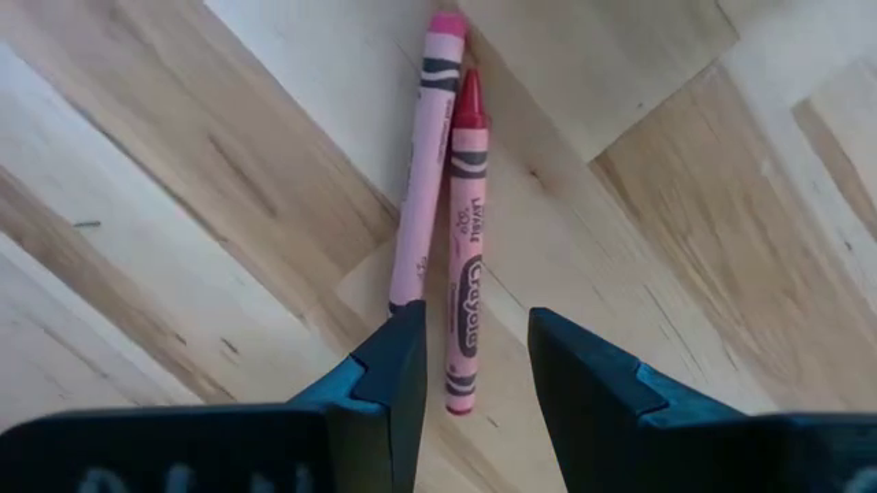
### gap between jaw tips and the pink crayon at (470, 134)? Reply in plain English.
The distance from the fingertips to the pink crayon at (470, 134) is 0.045 metres.

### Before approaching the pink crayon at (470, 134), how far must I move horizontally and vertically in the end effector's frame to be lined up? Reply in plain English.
In the gripper's frame, pointing the fingers straight at the pink crayon at (470, 134) calls for a shift of 0.005 metres to the left and 0.044 metres up.

